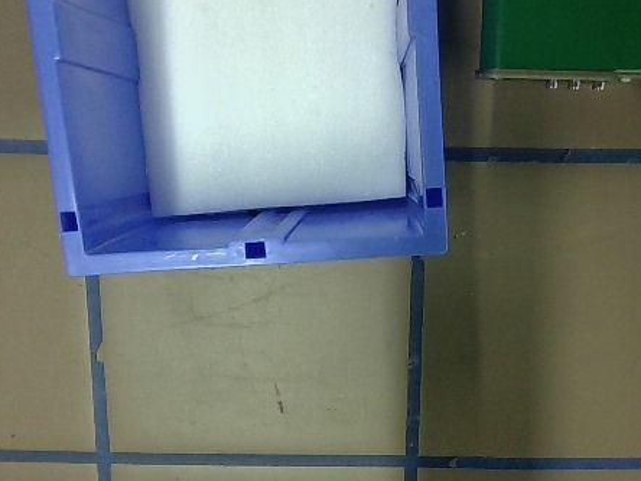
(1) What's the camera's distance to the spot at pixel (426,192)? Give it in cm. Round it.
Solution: 34 cm.
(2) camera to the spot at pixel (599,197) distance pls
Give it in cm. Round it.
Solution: 47 cm.
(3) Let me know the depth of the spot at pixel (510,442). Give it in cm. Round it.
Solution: 50 cm.
